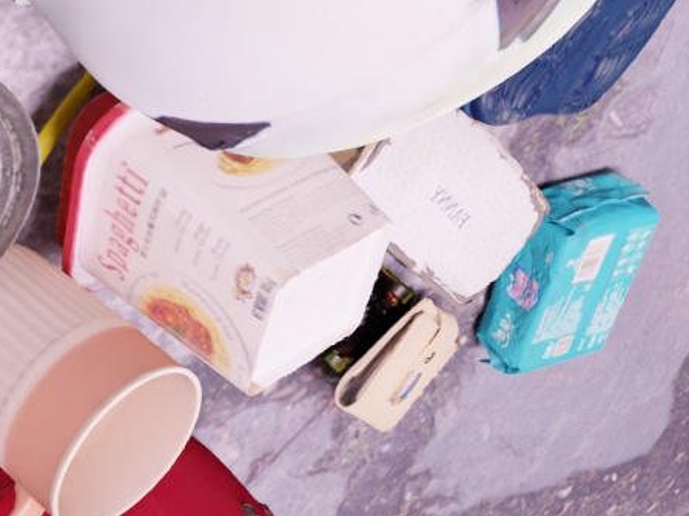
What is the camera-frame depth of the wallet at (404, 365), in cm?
87.2
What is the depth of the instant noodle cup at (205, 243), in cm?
64.2
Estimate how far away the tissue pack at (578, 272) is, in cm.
92.2
